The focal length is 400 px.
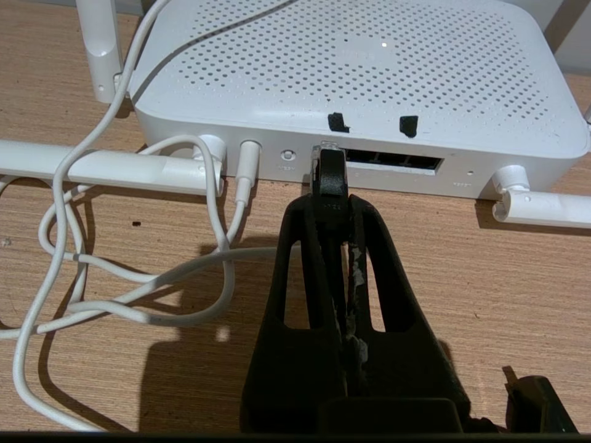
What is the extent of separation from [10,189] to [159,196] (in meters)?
0.064

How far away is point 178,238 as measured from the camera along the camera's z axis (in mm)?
169

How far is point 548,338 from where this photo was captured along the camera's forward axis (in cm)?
15.9

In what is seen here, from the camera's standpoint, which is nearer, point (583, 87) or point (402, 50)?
point (402, 50)

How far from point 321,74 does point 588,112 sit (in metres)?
0.133

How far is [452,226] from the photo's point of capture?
0.185 metres

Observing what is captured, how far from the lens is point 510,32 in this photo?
0.206m

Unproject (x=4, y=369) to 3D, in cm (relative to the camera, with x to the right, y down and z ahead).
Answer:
(-10.0, 5.1, 13.5)

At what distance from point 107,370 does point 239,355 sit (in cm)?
4.6

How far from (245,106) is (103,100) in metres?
0.073

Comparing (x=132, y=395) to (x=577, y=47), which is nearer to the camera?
(x=132, y=395)

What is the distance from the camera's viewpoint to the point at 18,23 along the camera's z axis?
0.779 feet

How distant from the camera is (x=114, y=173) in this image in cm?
15.5

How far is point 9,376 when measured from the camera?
134 mm

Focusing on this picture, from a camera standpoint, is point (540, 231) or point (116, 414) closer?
point (116, 414)

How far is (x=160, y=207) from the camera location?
17.6 cm

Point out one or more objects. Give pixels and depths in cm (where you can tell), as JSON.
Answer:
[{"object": "black ethernet cable", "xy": [329, 175]}, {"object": "router", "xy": [356, 67], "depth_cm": 18.2}]

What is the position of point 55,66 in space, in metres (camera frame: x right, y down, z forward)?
(-0.132, -0.085, 0.219)
